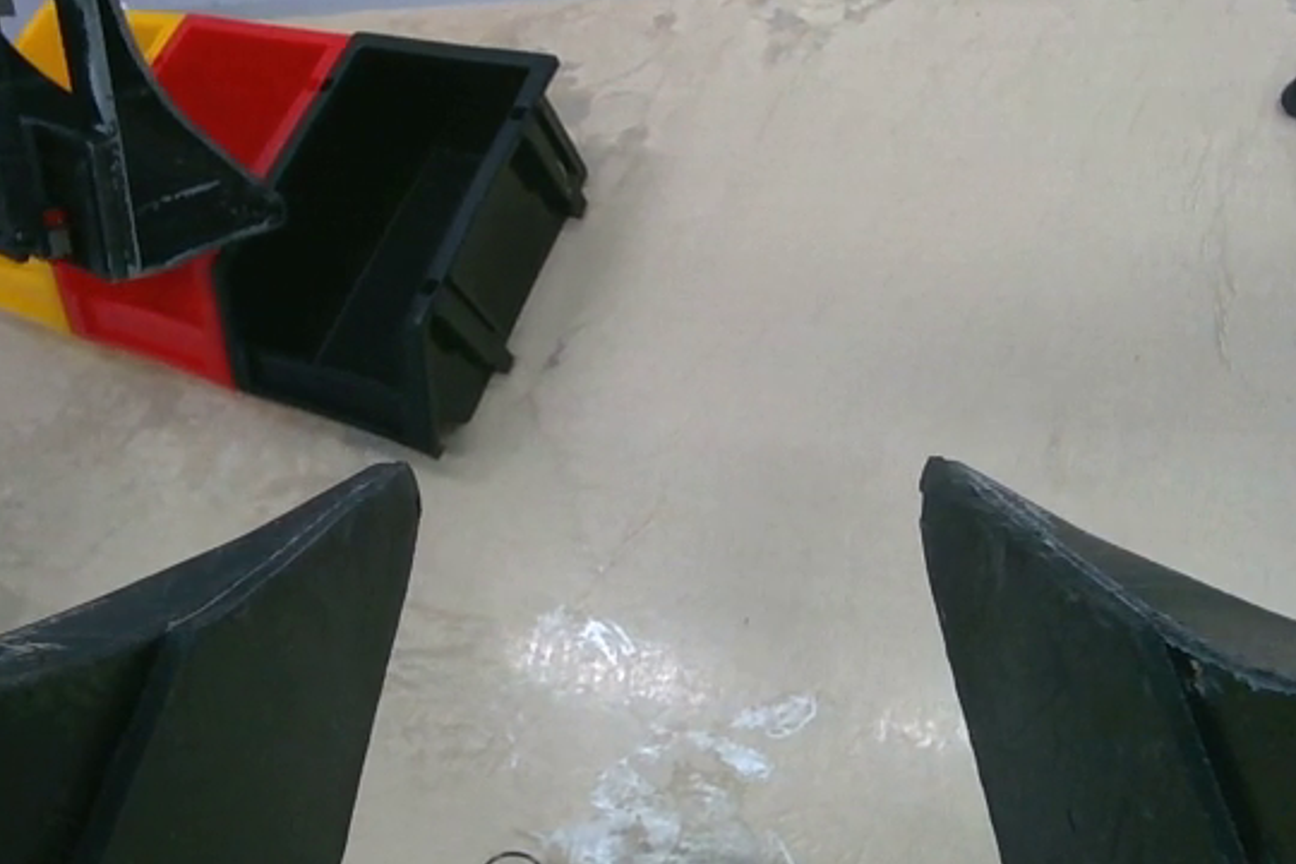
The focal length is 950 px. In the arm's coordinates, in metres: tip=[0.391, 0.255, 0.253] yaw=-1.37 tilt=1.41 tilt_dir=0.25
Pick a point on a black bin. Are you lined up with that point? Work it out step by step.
Black bin: at (426, 176)
Going straight down, the gripper lands at: (851, 728)
Error right in the image ≈ -0.201 m
Error up in the image ≈ 0.291 m
Image right, in the arm's axes = (cos(yaw), sin(yaw)) = (cos(-1.37), sin(-1.37)) = (0.199, -0.980)
Image up, in the arm's axes = (-sin(yaw), cos(yaw)) = (0.980, 0.199)
Move = error right × image right + error up × image up = -0.201 × (0.199, -0.980) + 0.291 × (0.980, 0.199) = (0.245, 0.255) m
Target = tip + move = (0.391, 0.255) + (0.245, 0.255) = (0.636, 0.510) m
Length of the move = √(0.245² + 0.255²) = 0.354 m
Lined up (within 0.02 m)? 0.354 ≥ 0.02, so no
